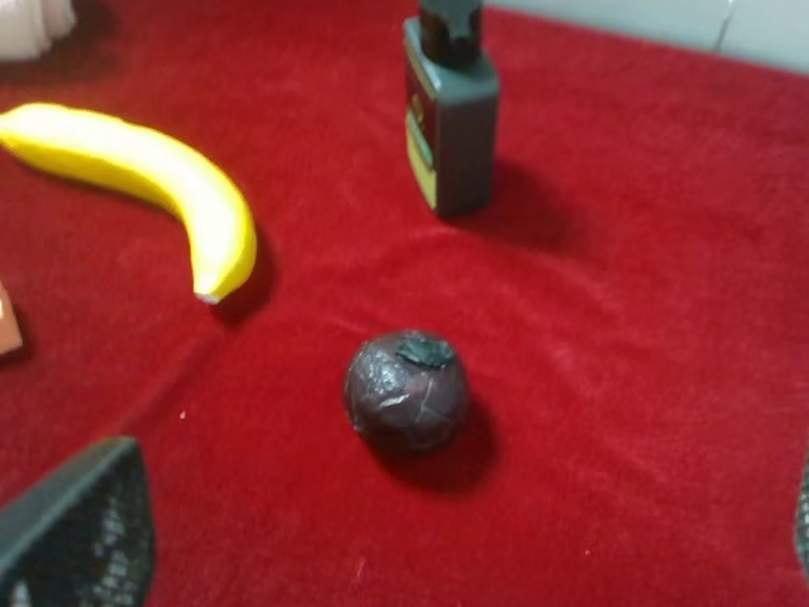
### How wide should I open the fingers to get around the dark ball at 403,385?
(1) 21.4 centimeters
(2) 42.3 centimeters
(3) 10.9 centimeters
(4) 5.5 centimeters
4

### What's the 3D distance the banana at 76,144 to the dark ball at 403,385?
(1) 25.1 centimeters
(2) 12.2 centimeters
1

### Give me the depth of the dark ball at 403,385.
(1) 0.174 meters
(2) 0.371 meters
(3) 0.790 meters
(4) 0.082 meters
2

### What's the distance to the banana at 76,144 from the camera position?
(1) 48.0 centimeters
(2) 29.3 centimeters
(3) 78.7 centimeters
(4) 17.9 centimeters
1

